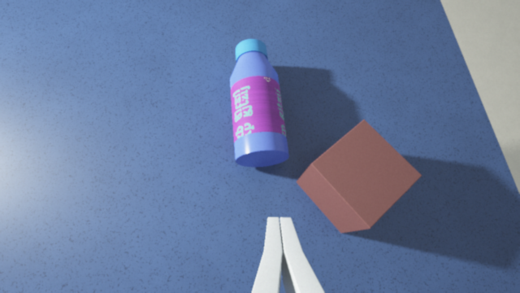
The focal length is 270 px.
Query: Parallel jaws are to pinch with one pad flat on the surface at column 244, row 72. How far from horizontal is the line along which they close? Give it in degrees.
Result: 63°
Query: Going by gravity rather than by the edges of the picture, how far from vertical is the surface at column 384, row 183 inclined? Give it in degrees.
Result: 90°
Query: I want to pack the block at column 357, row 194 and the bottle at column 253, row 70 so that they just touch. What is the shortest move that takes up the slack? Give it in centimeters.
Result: 1.8 centimeters
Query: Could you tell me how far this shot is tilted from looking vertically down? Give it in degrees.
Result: 21°
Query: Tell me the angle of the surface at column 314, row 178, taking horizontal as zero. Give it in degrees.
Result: 90°
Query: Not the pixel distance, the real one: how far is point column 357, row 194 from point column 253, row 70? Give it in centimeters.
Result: 12.8 centimeters
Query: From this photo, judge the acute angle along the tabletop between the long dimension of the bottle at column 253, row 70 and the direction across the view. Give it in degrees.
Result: 85°
